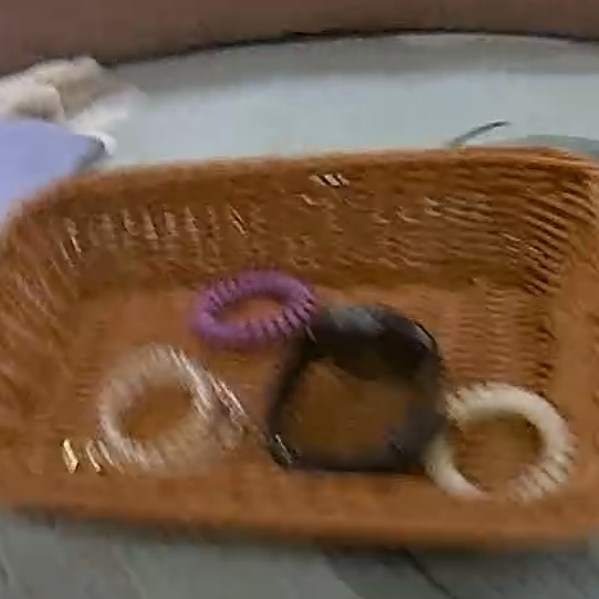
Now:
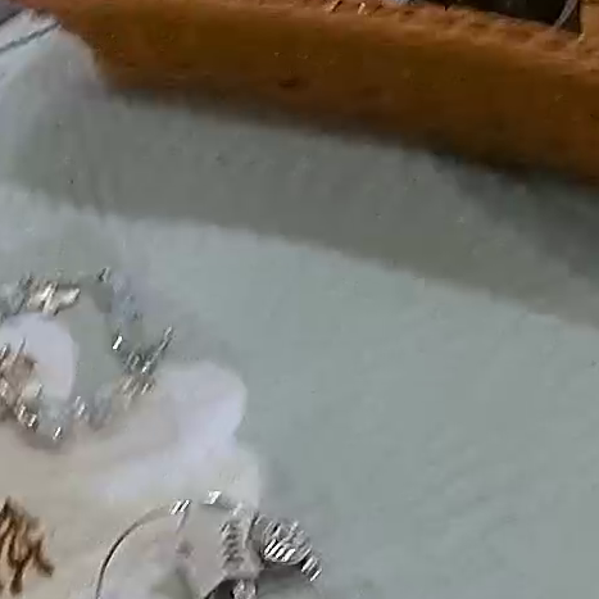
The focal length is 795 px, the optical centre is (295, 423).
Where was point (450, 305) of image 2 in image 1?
out of view
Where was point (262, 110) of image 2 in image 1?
[160, 523]
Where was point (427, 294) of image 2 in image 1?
out of view
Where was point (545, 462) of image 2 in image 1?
out of view
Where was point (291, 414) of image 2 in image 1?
out of view
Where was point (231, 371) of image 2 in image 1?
out of view
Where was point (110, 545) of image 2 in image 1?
out of view
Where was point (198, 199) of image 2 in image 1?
out of view
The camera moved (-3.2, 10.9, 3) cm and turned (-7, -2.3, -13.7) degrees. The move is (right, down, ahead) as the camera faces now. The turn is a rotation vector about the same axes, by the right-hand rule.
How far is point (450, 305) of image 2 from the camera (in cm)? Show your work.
In image 1: out of view, so can't triangulate
Depth ≈ 22.5 cm
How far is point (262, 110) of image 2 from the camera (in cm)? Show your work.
In image 1: (160, 523)
Lens distortion: too large to triangulate
Depth ≈ 28.8 cm
